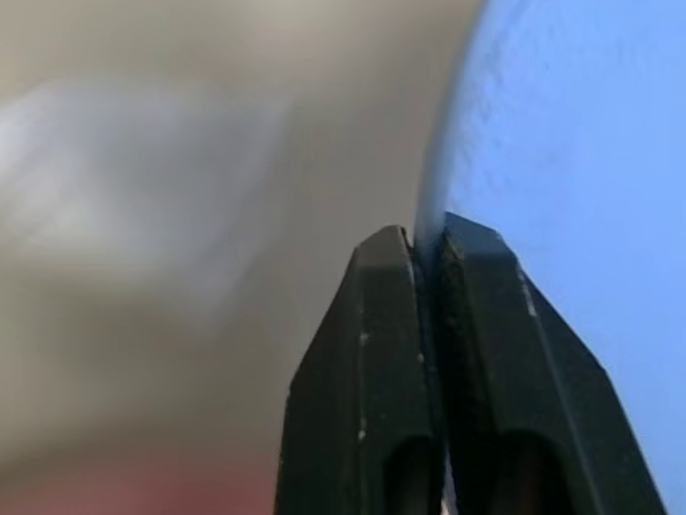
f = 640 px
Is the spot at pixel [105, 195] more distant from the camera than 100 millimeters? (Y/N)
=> Y
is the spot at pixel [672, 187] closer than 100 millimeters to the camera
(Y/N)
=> N
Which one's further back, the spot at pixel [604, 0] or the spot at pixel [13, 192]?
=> The spot at pixel [13, 192] lies farther out.
